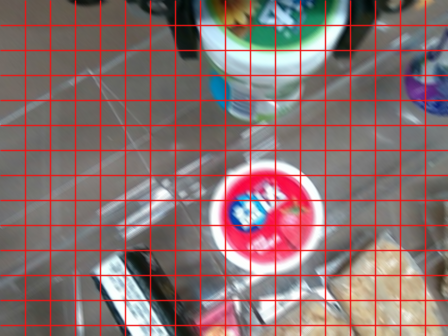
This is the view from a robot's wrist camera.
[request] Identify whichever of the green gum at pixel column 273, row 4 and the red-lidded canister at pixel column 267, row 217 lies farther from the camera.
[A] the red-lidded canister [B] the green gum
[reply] A
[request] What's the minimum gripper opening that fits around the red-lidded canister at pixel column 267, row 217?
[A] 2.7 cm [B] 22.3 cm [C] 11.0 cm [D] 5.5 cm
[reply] D
